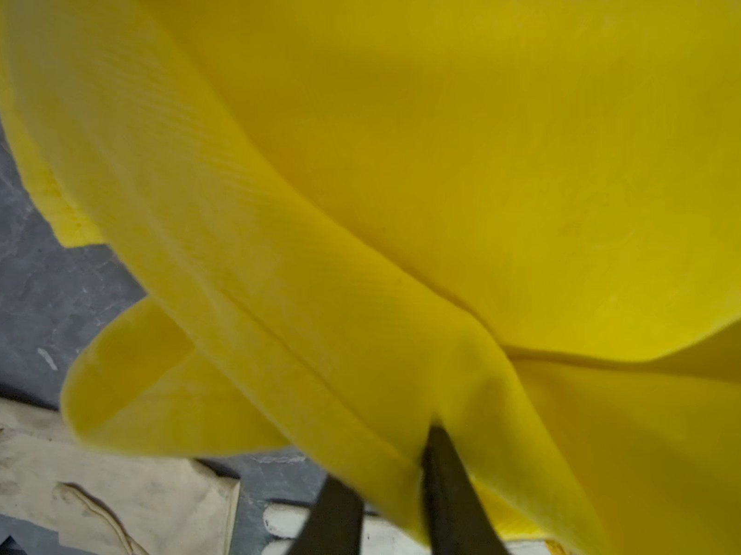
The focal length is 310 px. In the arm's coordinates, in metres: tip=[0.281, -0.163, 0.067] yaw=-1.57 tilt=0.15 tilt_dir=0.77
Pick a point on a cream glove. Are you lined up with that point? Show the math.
Cream glove: pixel (289, 515)
Going straight down, the gripper lands at: (387, 450)
Gap right in the image ~ -0.072 m
Gap up in the image ~ -0.130 m
Image right, in the arm's axes = (cos(yaw), sin(yaw)) = (cos(-1.57), sin(-1.57)) = (0.001, -1.000)
Image up, in the arm's axes = (-sin(yaw), cos(yaw)) = (1.000, 0.001)
Move = gap right * image right + gap up * image up = -0.072 * (0.001, -1.000) + (-0.130) * (1.000, 0.001) = (-0.130, 0.072) m
Target = tip + move = (0.281, -0.163) + (-0.130, 0.072) = (0.151, -0.091) m
Distance to move = sqrt((-0.130)**2 + 0.072**2) = 0.149 m
Lined up (within 0.02 m)? 0.149 >= 0.02, so no
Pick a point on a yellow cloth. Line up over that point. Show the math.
Yellow cloth: pixel (622, 135)
Going straight down, the gripper lands at: (387, 450)
Gap right in the image ~ 0.052 m
Gap up in the image ~ 0.083 m
Image right, in the arm's axes = (cos(yaw), sin(yaw)) = (cos(-1.57), sin(-1.57)) = (0.001, -1.000)
Image up, in the arm's axes = (-sin(yaw), cos(yaw)) = (1.000, 0.001)
Move = gap right * image right + gap up * image up = 0.052 * (0.001, -1.000) + 0.083 * (1.000, 0.001) = (0.083, -0.052) m
Target = tip + move = (0.281, -0.163) + (0.083, -0.052) = (0.364, -0.215) m
Distance to move = sqrt(0.083**2 + (-0.052)**2) = 0.098 m
Already lined up (within 0.02 m)? 0.098 >= 0.02, so no
